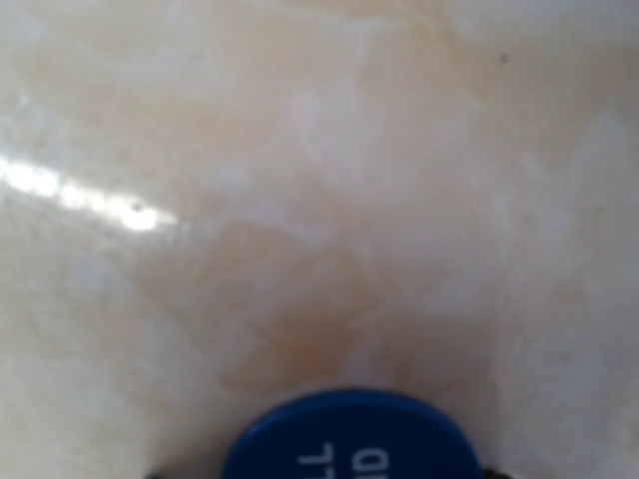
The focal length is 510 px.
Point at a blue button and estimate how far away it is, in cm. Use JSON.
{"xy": [349, 439], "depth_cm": 8.2}
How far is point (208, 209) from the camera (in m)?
0.071
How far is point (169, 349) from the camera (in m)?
0.080
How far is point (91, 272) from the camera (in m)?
0.075
